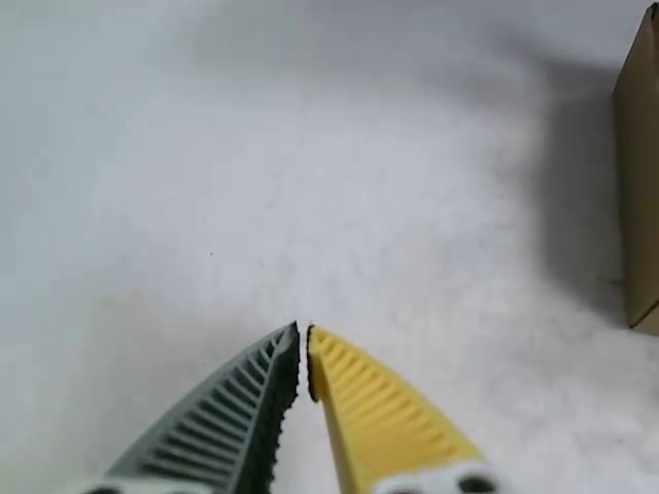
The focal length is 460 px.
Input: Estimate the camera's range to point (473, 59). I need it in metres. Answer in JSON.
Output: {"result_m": 0.264}
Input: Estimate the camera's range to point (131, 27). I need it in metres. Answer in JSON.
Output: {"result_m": 0.321}
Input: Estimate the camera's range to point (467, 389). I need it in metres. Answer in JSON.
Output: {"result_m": 0.174}
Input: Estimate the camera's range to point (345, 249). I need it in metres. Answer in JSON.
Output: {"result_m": 0.211}
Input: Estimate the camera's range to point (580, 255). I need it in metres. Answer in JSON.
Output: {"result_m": 0.196}
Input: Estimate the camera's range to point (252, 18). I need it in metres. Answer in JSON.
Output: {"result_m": 0.309}
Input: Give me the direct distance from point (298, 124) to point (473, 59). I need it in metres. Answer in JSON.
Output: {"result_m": 0.106}
